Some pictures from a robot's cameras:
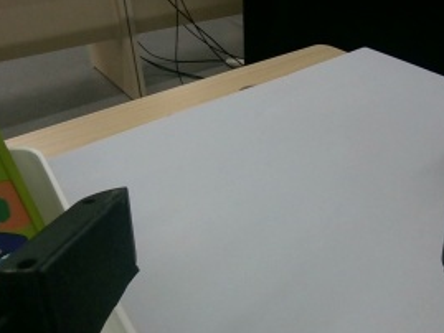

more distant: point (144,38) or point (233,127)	Point (144,38).
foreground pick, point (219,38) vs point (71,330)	Point (71,330).
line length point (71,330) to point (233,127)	36.8 cm.
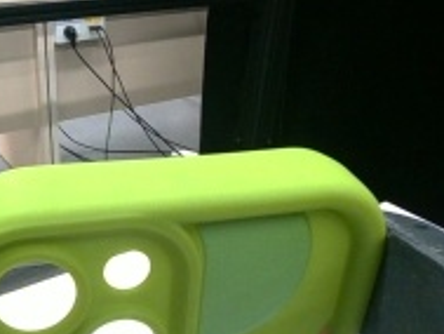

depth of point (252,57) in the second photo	146.6 cm.
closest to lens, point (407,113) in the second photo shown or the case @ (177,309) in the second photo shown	The case @ (177,309) in the second photo shown.
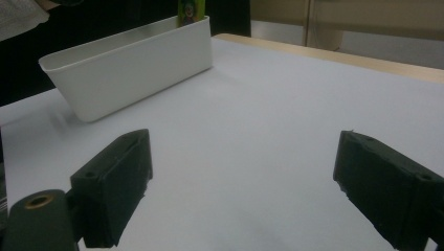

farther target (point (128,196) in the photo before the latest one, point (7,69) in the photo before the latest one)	Point (7,69) in the photo before the latest one.
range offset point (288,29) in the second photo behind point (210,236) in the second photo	135.6 cm.
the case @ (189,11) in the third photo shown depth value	42.2 cm.
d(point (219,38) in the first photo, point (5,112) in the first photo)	130.1 cm.
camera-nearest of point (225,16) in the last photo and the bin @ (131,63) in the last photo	The bin @ (131,63) in the last photo.
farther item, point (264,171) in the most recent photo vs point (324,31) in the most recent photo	Point (324,31) in the most recent photo.
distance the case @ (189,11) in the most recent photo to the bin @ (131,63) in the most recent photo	15.6 cm.
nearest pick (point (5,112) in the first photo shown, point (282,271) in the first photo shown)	Point (282,271) in the first photo shown.
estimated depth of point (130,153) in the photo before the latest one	217.6 cm.
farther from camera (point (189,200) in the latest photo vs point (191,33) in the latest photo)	Point (191,33) in the latest photo.
